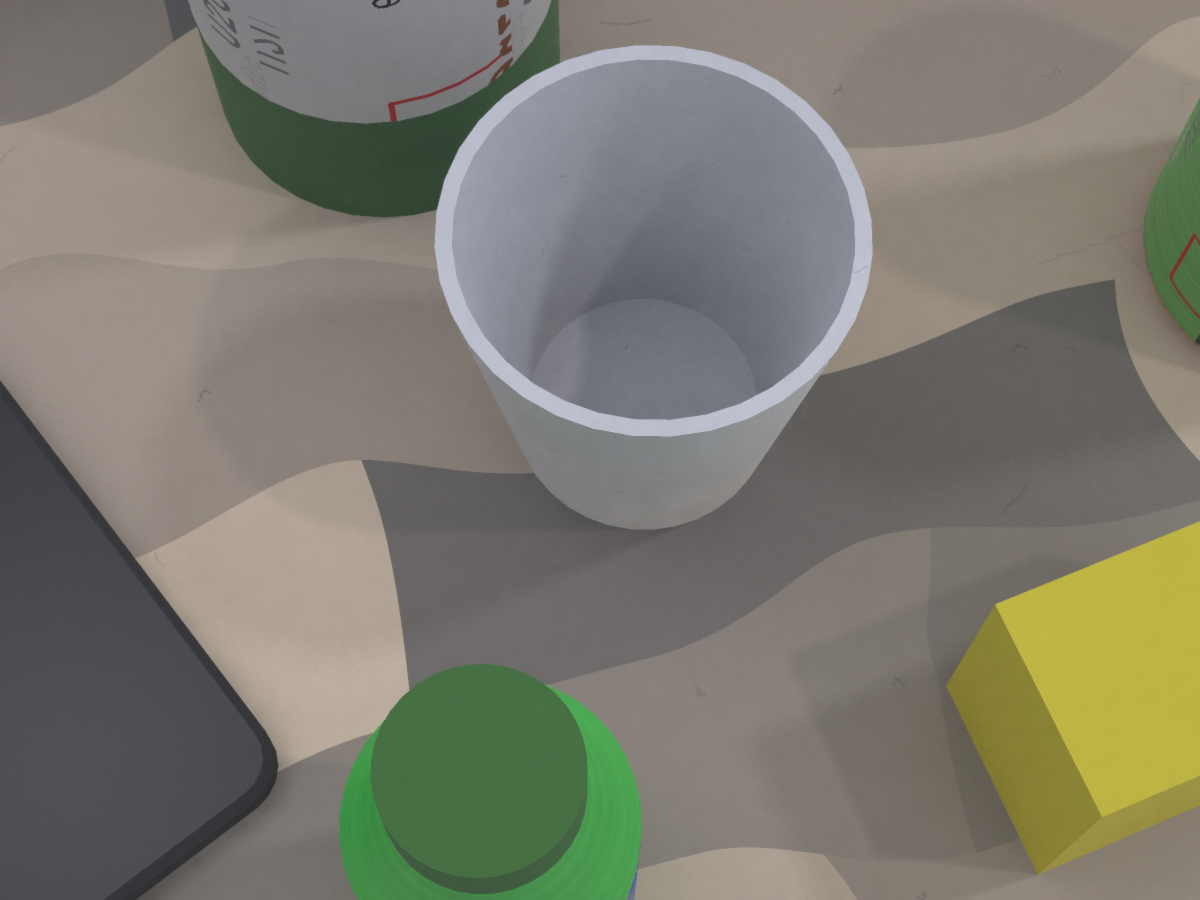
Estimate depth: the surface at (539, 380). I need it in centimetres. Just the number. Answer: 43.7
The bottle seen at (490, 796) and the surface at (265, 148): which one is nearer to the camera? Answer: bottle seen at (490, 796)
Checking: how far is the cup seen at (651, 272) from my camera right now in centimetres? Just the number. Answer: 43.5
